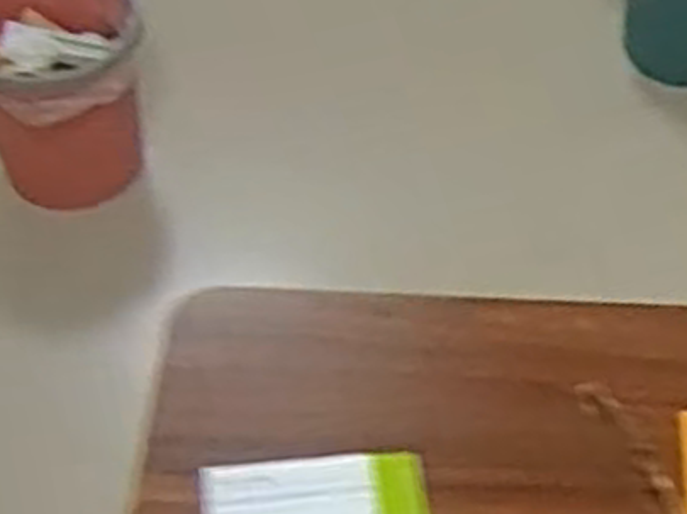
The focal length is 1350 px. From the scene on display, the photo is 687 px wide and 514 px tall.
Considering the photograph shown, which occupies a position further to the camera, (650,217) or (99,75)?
(650,217)

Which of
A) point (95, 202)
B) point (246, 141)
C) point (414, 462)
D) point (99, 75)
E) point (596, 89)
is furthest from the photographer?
point (246, 141)

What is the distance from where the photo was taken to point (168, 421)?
0.901m

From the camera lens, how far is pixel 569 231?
2.266 metres

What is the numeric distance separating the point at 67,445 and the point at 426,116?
0.872 meters

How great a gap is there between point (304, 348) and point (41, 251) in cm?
94.2

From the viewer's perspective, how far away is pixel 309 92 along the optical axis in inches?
92.87

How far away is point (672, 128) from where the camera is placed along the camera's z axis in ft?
6.818

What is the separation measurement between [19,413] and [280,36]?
900 millimetres

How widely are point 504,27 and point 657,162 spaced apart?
1.073 ft

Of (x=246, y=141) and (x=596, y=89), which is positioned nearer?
(x=596, y=89)

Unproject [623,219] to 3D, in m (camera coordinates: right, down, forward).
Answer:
(0.467, -0.062, 2.220)

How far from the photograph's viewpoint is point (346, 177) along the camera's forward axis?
2.375 m

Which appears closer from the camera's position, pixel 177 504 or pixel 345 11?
pixel 177 504

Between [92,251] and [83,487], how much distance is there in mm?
311

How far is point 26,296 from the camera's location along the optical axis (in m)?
1.786

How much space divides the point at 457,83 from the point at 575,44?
0.764 feet

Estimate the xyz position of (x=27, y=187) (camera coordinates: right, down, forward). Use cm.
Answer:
(-41.6, -9.2, 181.2)

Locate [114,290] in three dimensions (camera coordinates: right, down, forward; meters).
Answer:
(-0.296, 0.044, 1.771)

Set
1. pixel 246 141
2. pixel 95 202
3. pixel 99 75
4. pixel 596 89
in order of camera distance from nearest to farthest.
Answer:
pixel 99 75
pixel 95 202
pixel 596 89
pixel 246 141

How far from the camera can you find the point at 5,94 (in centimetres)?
165.9

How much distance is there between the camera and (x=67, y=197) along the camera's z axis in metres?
1.805

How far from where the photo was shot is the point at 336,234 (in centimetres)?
241.2
